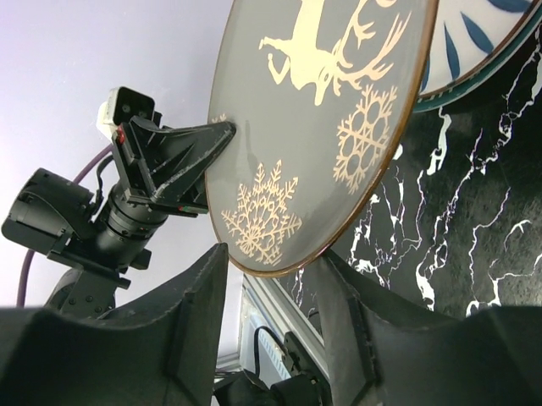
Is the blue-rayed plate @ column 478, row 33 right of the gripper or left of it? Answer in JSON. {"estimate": "right"}
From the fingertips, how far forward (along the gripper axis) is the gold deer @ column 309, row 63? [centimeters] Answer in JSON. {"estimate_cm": 8.1}
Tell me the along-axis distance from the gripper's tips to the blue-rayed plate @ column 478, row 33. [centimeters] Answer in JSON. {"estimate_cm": 15.2}
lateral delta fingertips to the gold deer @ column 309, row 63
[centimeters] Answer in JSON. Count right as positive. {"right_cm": 2.0}
